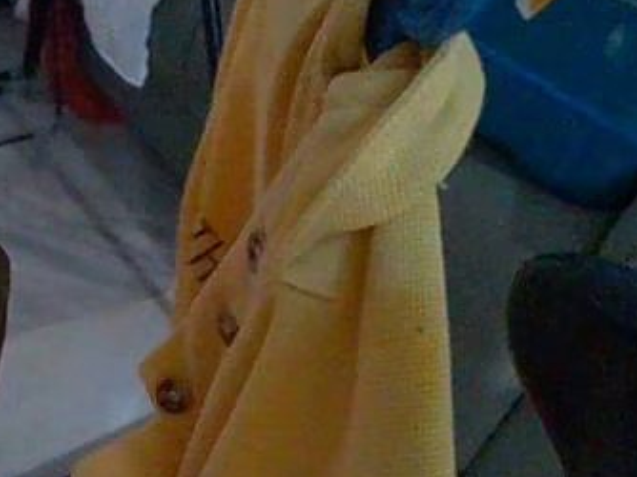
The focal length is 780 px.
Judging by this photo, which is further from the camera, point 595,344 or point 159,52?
point 159,52

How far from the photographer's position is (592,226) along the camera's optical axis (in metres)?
0.636

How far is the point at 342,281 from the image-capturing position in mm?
139

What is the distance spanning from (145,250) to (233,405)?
93.9 cm

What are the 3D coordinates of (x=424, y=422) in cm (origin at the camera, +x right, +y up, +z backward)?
(1.8, -3.2, -13.8)

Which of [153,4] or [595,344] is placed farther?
[153,4]

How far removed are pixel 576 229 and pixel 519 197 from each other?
0.052 m

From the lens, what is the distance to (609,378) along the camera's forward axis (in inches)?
3.25

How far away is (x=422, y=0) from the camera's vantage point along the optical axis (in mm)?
122

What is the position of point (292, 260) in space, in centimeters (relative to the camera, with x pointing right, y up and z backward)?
(-0.5, -0.4, -13.9)

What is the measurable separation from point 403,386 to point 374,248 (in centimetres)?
2.5

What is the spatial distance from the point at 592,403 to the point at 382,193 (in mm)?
54

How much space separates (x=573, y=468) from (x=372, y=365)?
0.053m

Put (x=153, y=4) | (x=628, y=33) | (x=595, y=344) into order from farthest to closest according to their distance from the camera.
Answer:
(x=153, y=4) > (x=628, y=33) > (x=595, y=344)

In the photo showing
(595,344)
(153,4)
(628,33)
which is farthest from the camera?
(153,4)

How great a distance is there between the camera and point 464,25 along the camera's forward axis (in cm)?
12.0

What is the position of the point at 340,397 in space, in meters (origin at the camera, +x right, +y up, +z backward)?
(0.004, -0.030, -0.148)

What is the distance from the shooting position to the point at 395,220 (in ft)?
0.435

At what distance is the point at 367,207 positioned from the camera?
0.131 m

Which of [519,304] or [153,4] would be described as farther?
[153,4]

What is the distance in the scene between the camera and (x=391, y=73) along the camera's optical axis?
0.135 meters

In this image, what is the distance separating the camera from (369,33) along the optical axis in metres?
0.144

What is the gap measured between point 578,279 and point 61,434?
0.874 meters
